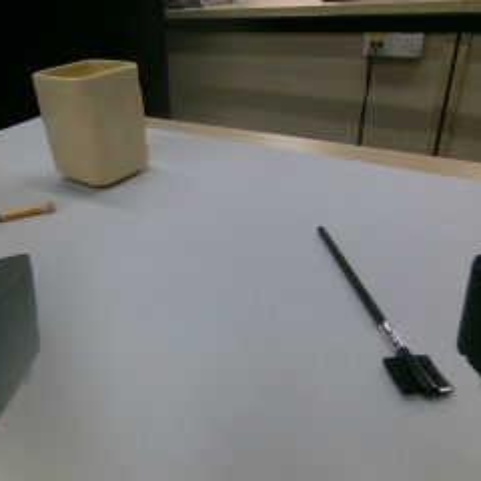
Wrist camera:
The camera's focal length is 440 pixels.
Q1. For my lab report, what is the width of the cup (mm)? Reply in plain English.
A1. The width across the cup works out to 98 mm.

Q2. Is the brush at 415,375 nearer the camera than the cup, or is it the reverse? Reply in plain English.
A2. Of the two, the brush at 415,375 and the cup, the one nearest the camera is the brush.

